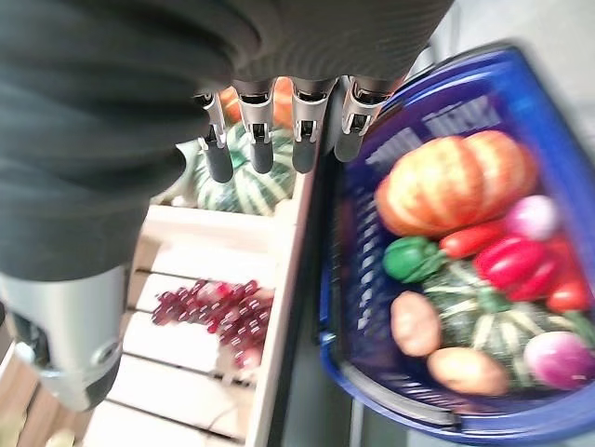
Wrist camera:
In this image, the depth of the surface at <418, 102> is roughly 47.3 centimeters.
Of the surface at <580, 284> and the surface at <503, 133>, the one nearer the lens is the surface at <580, 284>.
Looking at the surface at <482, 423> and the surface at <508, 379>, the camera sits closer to the surface at <482, 423>.
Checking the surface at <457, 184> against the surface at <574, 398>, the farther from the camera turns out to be the surface at <457, 184>.
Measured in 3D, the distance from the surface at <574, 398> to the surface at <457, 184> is 27.3 centimeters.
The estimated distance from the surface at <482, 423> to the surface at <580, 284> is 23.5 centimeters.
